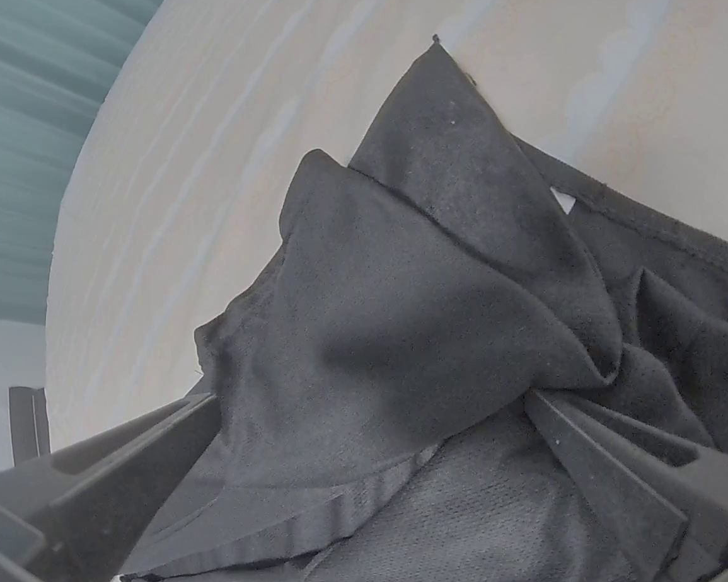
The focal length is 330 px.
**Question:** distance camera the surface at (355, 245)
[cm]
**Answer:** 13.2 cm

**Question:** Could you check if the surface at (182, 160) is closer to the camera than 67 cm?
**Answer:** Yes

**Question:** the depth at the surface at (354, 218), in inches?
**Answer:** 5.3 in

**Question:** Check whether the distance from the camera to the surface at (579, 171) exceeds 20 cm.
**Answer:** No

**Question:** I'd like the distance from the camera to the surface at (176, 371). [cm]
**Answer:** 23.0 cm

